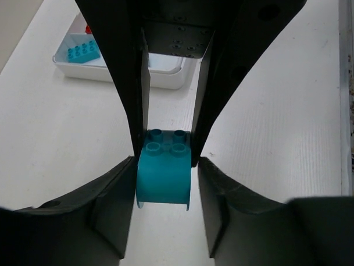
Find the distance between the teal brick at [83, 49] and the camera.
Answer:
It's about 46.4 cm away.
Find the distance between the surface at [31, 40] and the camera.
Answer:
It's about 54.6 cm away.
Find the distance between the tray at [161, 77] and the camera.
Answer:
It's about 39.1 cm away.
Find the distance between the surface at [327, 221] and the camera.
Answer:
It's about 3.2 cm away.
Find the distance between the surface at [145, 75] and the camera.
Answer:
It's about 13.3 cm away.
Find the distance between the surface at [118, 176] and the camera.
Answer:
It's about 10.6 cm away.
